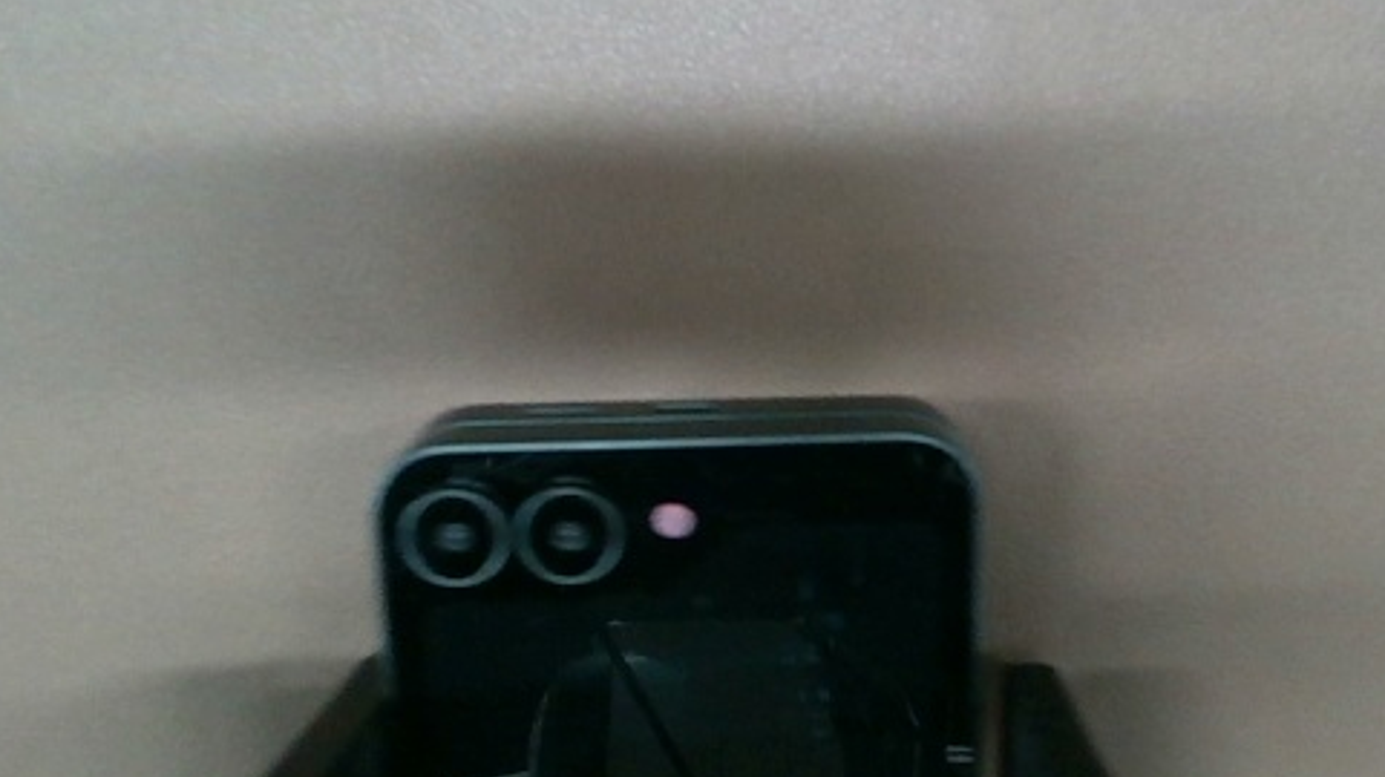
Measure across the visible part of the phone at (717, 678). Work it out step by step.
Real size ~ 6.9 cm
Edges: (392, 683), (973, 675)
Size in pixels = sqrt((973 - 392)**2 + (683 - 675)**2) = 581 px
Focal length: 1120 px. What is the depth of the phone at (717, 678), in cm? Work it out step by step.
Depth = focal length * real size / size in pixels = 1120 * 6.9 / 581 = 13.3 cm
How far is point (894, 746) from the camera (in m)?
0.134
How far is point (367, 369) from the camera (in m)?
0.136
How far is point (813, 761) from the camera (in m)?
0.134
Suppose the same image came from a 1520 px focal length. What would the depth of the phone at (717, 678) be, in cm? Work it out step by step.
Depth = focal length * real size / size in pixels = 1520 * 6.9 / 581 = 18.1 cm
